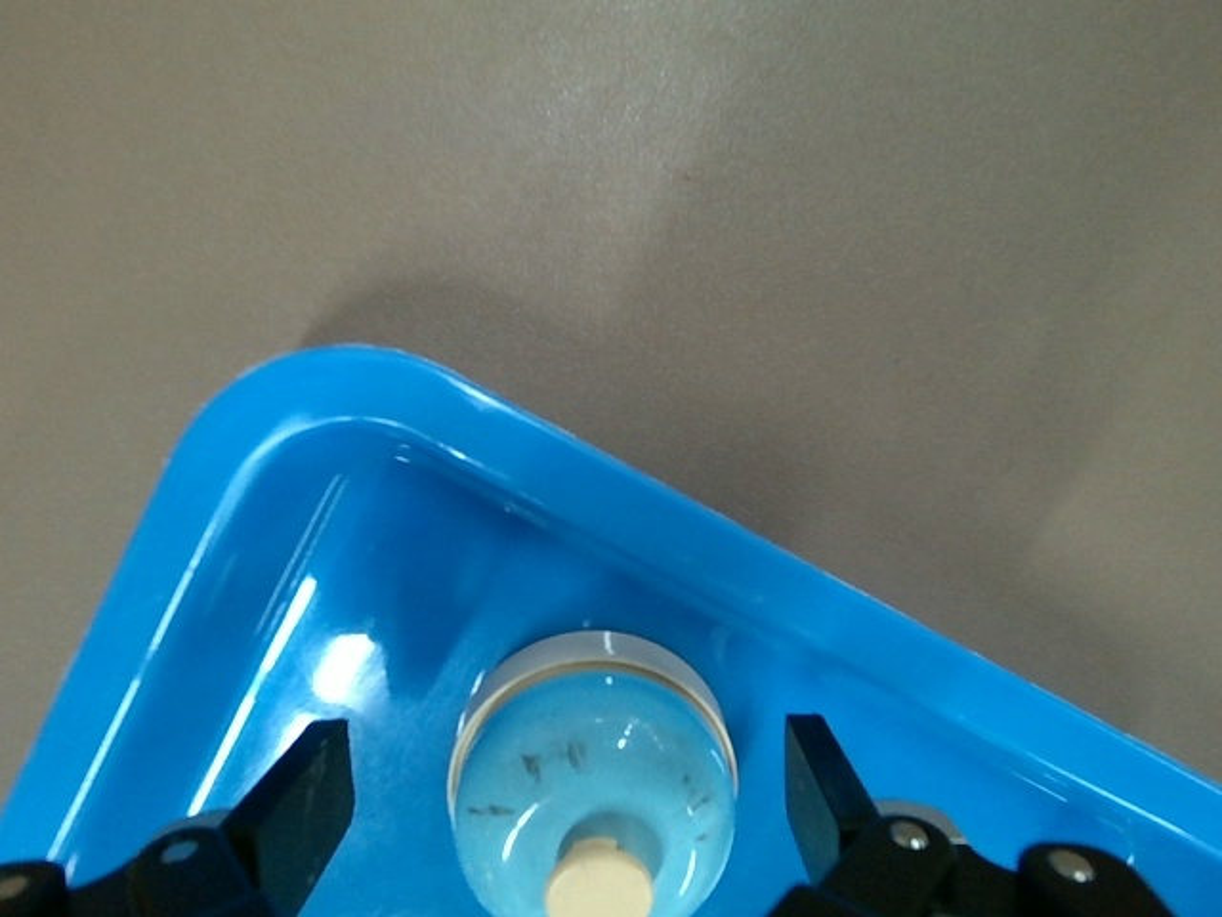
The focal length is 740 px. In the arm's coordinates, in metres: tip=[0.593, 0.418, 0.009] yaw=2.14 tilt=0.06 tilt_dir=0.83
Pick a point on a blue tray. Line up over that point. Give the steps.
Blue tray: at (363, 530)
Where the gripper would land: (566, 730)
Error right in the picture ≈ -0.043 m
Error up in the picture ≈ 0.046 m
Picture right, in the arm's axes = (cos(yaw), sin(yaw)) = (cos(2.14), sin(2.14)) = (-0.539, 0.842)
Picture up, in the arm's axes = (-sin(yaw), cos(yaw)) = (-0.842, -0.539)
Move = error right * picture right + error up * picture up = -0.043 * (-0.539, 0.842) + 0.046 * (-0.842, -0.539) = (-0.016, -0.061) m
Goal = tip + move = (0.593, 0.418) + (-0.016, -0.061) = (0.577, 0.357) m
Distance to move = sqrt((-0.016)^2 + (-0.061)^2) = 0.063 m
Lined up already (within 0.02 m)? 0.063 >= 0.02, so no
